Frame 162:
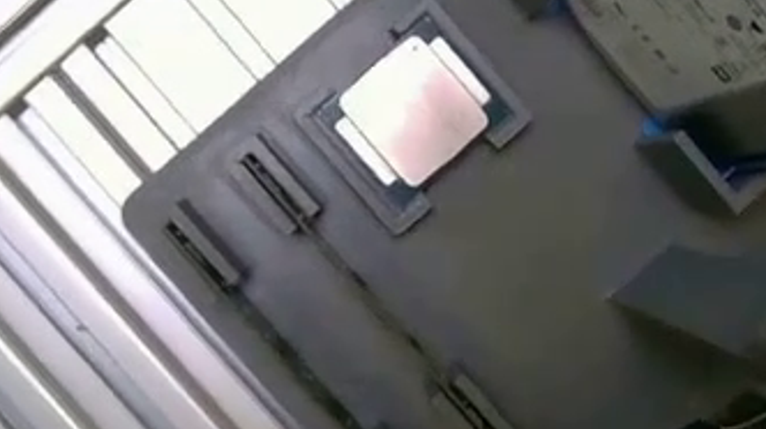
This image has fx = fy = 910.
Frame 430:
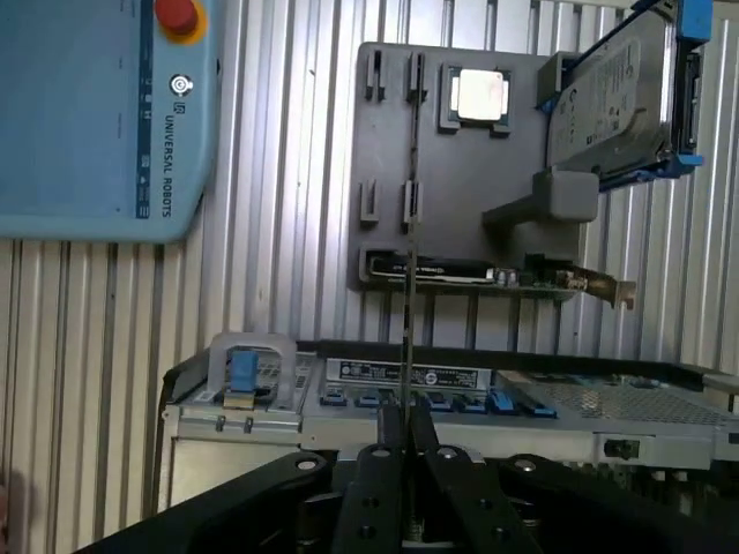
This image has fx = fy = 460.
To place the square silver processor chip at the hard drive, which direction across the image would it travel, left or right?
Right.
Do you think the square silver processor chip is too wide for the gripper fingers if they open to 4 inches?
No.
